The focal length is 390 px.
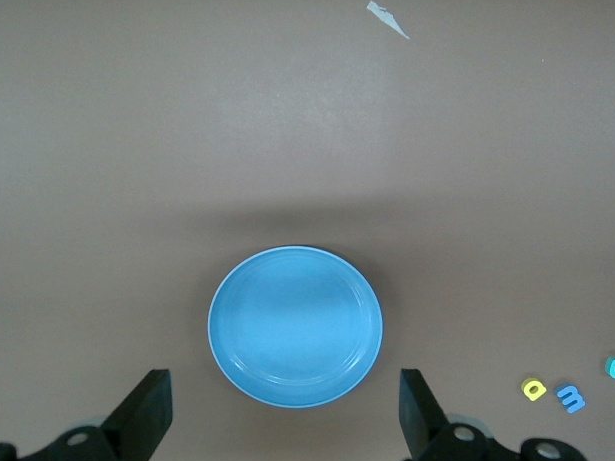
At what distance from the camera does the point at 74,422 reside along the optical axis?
0.49m

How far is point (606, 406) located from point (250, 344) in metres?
0.46

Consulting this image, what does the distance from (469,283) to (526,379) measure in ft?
0.49

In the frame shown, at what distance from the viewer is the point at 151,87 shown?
411 mm

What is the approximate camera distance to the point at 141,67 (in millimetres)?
407

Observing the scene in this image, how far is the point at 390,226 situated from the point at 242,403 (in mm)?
286

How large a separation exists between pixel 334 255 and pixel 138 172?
235 mm

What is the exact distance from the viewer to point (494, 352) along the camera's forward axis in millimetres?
469

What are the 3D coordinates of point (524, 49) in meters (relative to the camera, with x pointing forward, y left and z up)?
(0.402, -0.228, 0.190)

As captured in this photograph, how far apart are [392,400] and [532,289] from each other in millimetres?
217

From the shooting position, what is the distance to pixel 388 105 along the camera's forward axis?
41.4cm

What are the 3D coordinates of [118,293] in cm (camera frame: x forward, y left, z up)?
(45.6, 22.3, -7.4)

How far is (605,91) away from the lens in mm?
410

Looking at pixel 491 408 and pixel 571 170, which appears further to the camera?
pixel 491 408

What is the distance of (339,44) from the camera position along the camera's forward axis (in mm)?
402

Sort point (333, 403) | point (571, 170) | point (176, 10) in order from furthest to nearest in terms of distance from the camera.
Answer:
point (333, 403) > point (571, 170) > point (176, 10)

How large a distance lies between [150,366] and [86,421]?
11.7cm

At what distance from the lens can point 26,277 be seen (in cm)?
45.3

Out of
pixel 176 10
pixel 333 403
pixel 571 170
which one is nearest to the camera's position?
pixel 176 10

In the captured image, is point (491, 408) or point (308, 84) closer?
point (308, 84)

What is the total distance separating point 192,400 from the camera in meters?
0.48

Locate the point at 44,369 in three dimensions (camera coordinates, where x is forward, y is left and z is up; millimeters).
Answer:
(476, 324, -171)

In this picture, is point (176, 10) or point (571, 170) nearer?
point (176, 10)
